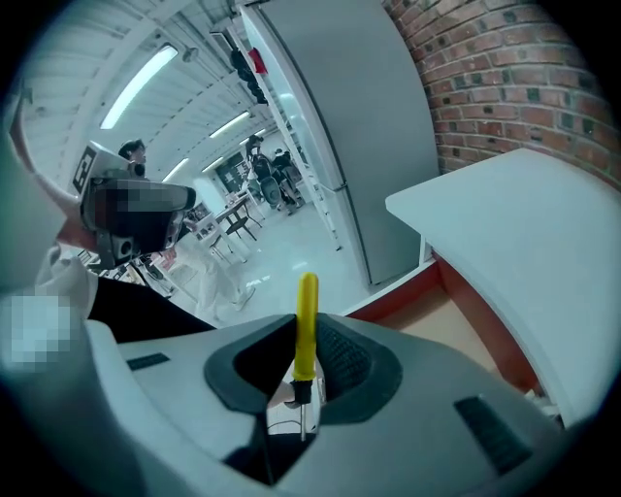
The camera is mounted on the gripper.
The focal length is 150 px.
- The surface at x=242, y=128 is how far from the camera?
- 3.44 m
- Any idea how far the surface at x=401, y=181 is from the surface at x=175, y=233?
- 0.75 m
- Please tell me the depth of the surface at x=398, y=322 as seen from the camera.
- 0.29 m
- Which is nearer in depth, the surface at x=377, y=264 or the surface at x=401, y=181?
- The surface at x=401, y=181
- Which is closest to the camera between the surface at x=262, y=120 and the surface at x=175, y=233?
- The surface at x=175, y=233
